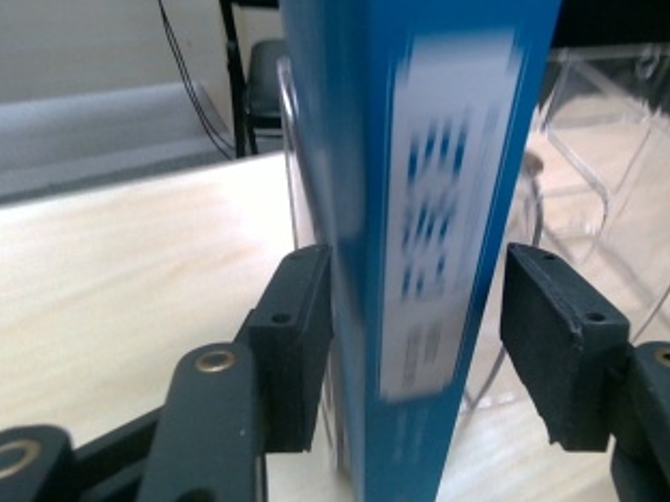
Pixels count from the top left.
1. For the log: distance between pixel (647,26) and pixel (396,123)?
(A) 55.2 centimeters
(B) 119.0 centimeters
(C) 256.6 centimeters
B
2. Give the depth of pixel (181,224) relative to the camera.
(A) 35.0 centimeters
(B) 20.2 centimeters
A
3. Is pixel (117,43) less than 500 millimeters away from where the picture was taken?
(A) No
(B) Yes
A
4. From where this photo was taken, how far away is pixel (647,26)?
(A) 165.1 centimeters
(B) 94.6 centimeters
B
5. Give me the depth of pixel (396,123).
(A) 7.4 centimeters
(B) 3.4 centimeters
A
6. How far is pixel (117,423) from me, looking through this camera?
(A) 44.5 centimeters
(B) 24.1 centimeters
B
